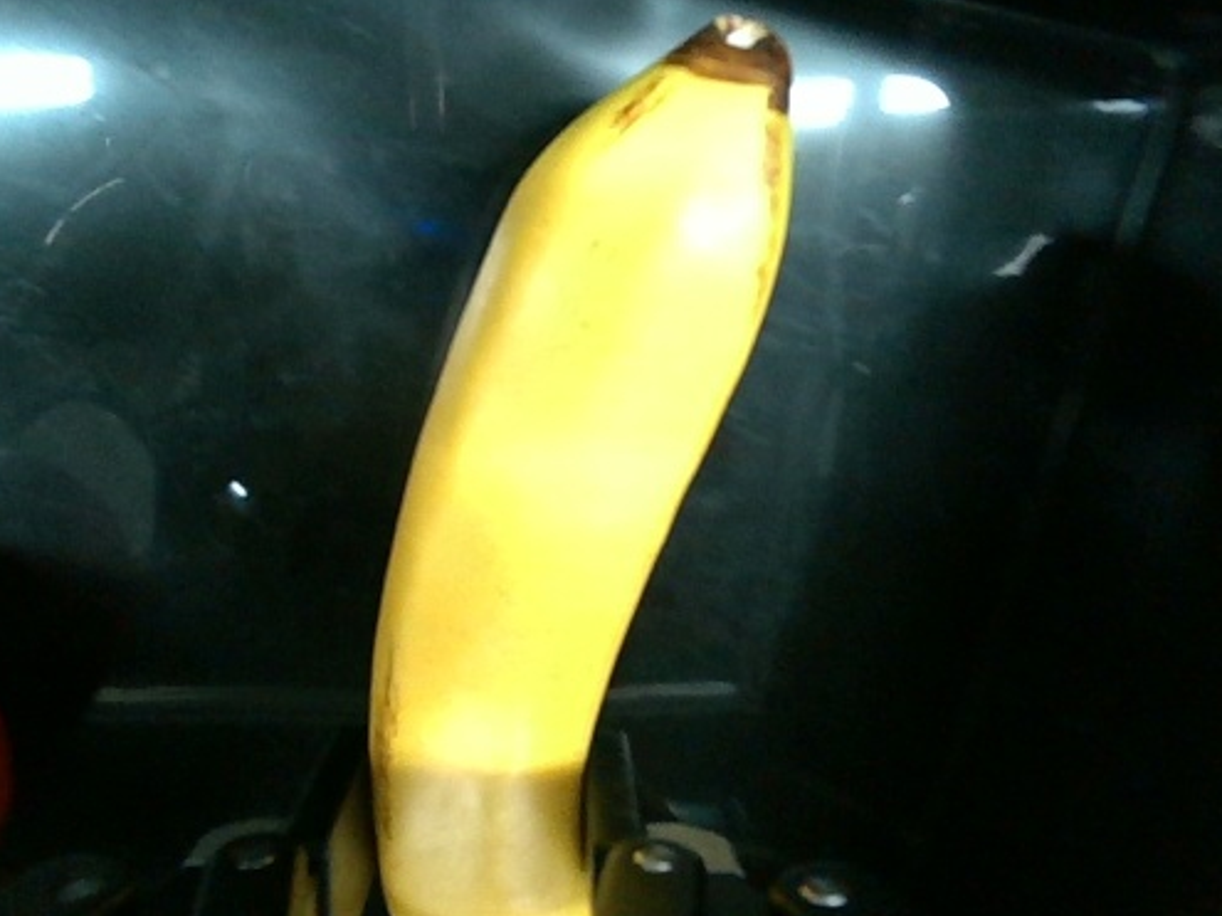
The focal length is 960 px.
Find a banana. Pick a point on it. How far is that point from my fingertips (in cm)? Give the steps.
Where the fingertips would meet: pixel (478, 816), depth ≈ 16.4 cm
Banana: pixel (581, 470), depth ≈ 11.7 cm
Forward = object depth - fingertip depth = 11.7 - 16.4 = -4.7 cm
Right of the fingertips ≈ 1.6 cm
Down from the fingertips ≈ -6.0 cm
Straight-line distance = √(forward² + right² + down²) = √((-4.7)² + 1.6² + (-6.0)²) = 7.8 cm
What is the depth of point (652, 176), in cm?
10.6
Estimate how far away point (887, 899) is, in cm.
10.8
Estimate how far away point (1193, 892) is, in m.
0.150
